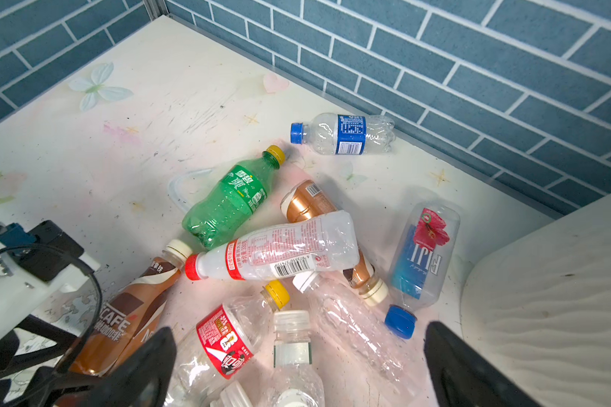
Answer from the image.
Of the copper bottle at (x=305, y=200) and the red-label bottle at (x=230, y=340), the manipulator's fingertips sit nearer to the red-label bottle.
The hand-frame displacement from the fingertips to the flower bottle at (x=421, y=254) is 151 mm to the right, 110 mm down and 177 mm forward.
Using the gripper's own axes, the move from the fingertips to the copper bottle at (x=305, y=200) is 13 mm to the right, 62 mm down and 217 mm forward.
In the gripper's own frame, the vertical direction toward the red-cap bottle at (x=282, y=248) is down.
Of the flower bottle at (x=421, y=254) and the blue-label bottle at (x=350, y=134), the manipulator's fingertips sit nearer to the flower bottle.
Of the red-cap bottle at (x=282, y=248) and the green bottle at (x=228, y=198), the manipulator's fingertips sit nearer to the red-cap bottle.
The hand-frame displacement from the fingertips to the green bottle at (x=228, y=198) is 83 mm to the left, 60 mm down and 218 mm forward.
